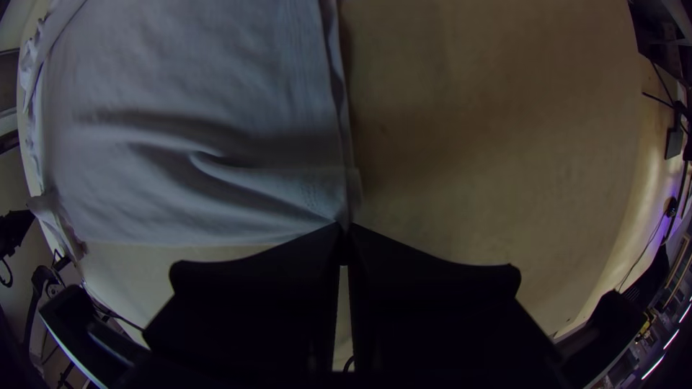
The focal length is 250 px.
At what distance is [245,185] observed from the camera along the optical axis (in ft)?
0.43

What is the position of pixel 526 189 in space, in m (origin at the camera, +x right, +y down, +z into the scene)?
(0.123, 0.017, 0.134)

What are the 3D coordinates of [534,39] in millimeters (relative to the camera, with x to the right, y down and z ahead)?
(118, -78, 106)

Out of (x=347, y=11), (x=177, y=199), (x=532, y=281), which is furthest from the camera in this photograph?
(x=532, y=281)

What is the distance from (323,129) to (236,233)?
85 mm

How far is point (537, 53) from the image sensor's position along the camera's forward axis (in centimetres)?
10.8

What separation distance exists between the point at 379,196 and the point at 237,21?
0.13 m

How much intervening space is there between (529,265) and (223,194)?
0.24 metres

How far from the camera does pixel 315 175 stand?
0.419 feet

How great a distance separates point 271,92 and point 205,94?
0.04 meters

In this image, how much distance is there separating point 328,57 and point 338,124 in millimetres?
35

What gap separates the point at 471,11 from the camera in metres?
0.11

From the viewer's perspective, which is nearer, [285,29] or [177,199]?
[285,29]

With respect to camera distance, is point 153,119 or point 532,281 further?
point 532,281

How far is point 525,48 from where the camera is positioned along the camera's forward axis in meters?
0.11

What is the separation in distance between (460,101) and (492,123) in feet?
0.08

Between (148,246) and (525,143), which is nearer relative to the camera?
(525,143)

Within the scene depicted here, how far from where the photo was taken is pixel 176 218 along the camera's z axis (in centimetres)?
14.2

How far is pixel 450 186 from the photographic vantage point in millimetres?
136

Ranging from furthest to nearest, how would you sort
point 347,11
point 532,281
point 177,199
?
point 532,281 > point 177,199 > point 347,11

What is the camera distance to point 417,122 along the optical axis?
0.13m

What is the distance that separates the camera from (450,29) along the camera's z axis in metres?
0.11

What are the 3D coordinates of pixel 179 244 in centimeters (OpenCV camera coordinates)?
(-12.6, 6.1, 15.2)
